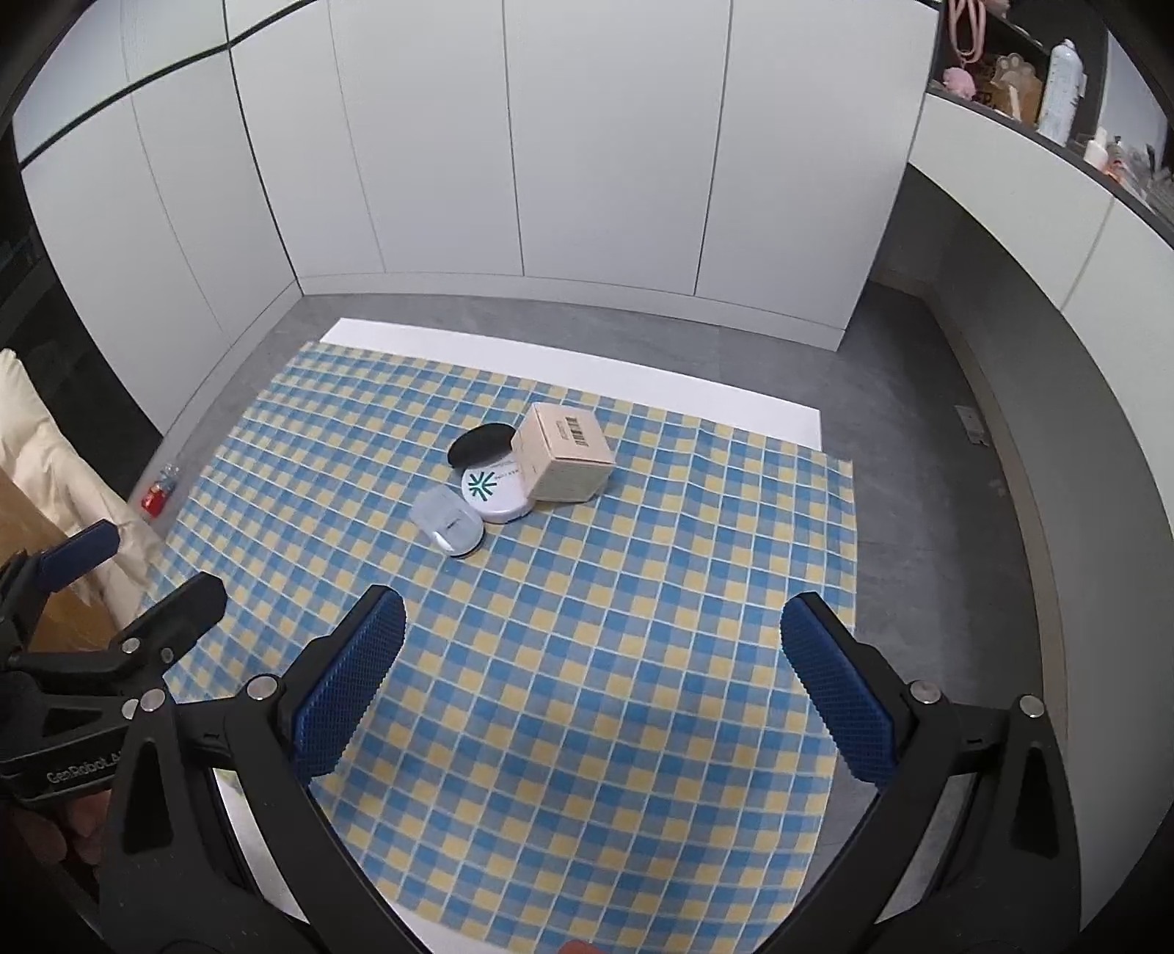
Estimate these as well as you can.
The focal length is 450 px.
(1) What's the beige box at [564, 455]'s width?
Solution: 2.7 inches
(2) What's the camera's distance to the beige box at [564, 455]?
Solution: 11.0 inches
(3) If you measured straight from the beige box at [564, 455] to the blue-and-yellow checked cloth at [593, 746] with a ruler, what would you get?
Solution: 7.1 inches
